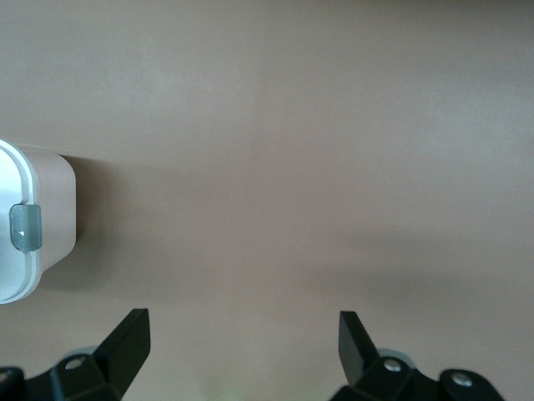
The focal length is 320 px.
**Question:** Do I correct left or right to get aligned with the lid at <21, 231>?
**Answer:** left

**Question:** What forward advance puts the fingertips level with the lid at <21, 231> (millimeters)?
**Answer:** 271

